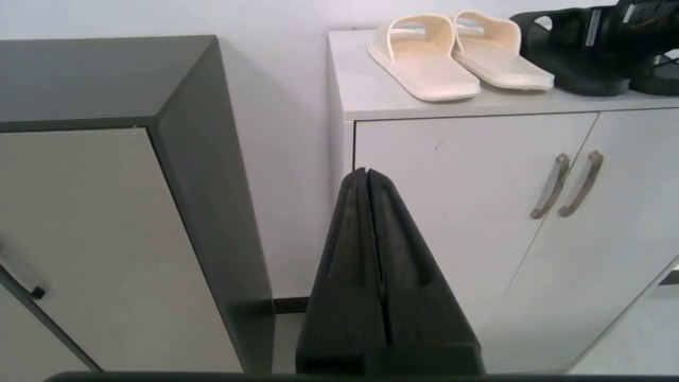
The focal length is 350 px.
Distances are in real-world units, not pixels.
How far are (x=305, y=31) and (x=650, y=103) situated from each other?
0.489 meters

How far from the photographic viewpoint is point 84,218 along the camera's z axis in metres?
0.402

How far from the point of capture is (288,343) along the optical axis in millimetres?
937

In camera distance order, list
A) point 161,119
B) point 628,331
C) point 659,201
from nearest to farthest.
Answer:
point 161,119 → point 659,201 → point 628,331

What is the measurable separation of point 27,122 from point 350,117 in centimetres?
31.7

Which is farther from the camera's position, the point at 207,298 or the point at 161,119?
the point at 207,298

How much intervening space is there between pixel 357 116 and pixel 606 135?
31.8cm

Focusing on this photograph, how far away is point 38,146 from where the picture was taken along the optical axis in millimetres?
341

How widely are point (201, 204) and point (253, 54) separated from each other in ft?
0.942

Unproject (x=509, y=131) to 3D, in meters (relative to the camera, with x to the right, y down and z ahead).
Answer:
(0.199, -0.076, 0.398)

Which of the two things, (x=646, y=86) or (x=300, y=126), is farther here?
(x=300, y=126)

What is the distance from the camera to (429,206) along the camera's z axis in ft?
1.508

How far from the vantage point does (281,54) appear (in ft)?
1.958

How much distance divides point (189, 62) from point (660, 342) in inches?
51.89

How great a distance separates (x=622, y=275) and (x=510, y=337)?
26.2 centimetres

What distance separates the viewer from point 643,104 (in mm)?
401

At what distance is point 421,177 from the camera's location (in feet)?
1.400

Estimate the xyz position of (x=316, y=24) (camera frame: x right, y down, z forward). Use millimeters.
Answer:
(-35, -285, 572)

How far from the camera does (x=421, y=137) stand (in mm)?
387

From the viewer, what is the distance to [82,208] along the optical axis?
394 millimetres

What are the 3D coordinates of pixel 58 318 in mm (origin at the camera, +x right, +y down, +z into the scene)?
(-428, 188, 525)

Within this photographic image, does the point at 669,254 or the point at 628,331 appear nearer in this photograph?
the point at 669,254

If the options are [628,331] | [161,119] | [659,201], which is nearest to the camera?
[161,119]
